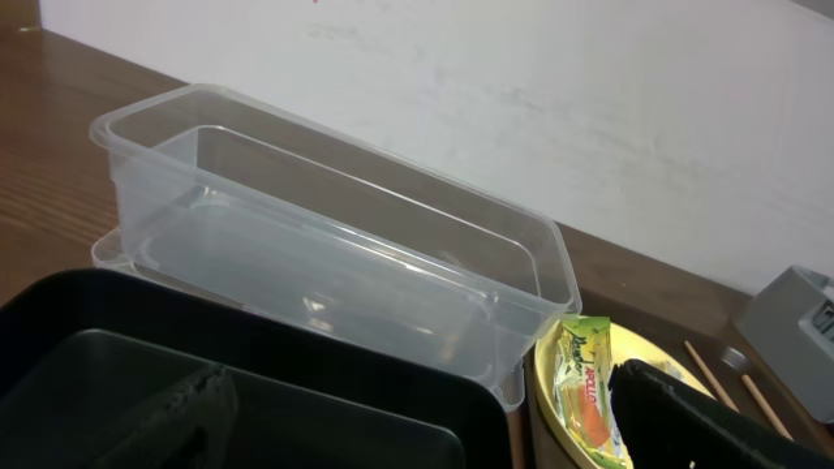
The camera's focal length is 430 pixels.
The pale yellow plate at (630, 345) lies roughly 0.376 m from the fingertips.
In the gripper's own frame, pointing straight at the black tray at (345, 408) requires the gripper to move down.
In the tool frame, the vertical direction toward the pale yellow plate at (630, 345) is down.
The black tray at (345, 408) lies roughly 0.190 m from the fingertips.
